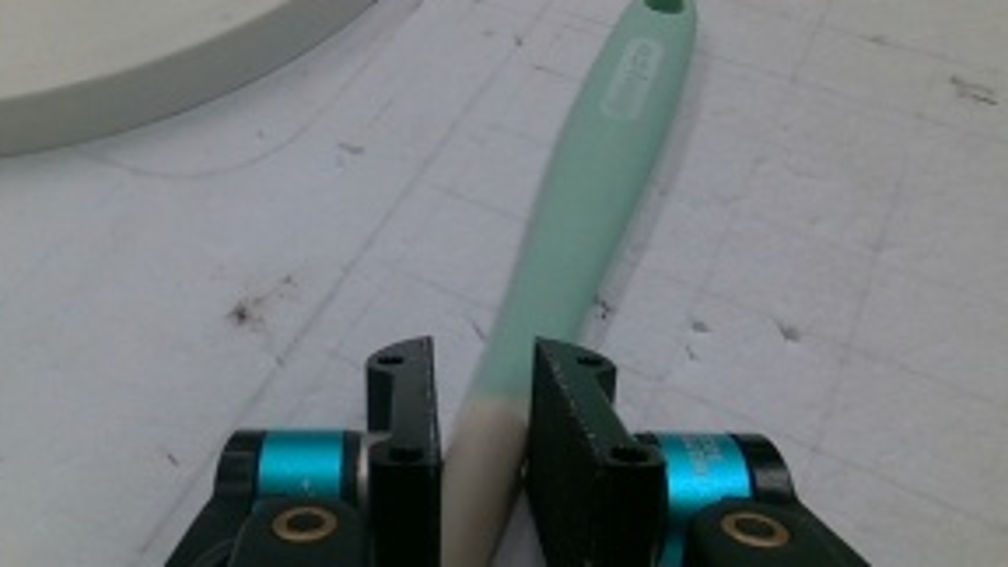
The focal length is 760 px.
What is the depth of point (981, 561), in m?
0.102
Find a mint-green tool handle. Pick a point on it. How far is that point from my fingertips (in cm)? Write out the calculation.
Where the fingertips would meet: pixel (474, 421), depth ≈ 11.4 cm
Mint-green tool handle: pixel (607, 152), depth ≈ 13.6 cm
Forward = object depth − fingertip depth = 13.6 − 11.4 = 2.2 cm
Right of the fingertips ≈ 2.6 cm
Down from the fingertips ≈ -4.7 cm
Total distance = √(forward² + right² + down²) = √(2.2² + 2.6² + (-4.7)²) = 5.8 cm
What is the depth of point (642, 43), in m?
0.150
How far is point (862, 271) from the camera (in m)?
0.127
